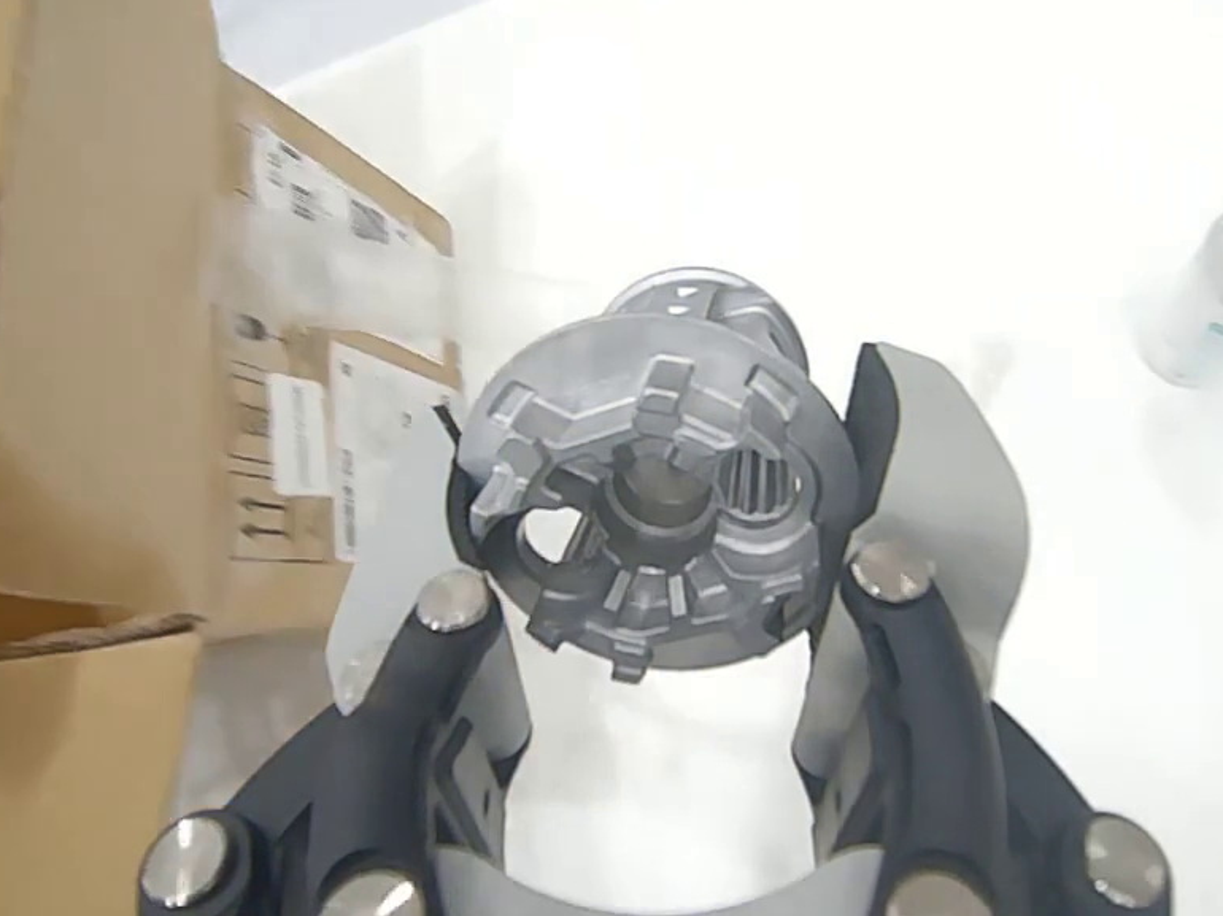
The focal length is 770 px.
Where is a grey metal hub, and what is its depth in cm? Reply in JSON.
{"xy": [671, 416], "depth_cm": 10.2}
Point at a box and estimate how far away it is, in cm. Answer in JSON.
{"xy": [113, 381], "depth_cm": 23.1}
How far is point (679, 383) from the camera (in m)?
0.103
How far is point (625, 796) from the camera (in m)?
0.356
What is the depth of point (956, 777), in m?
0.068
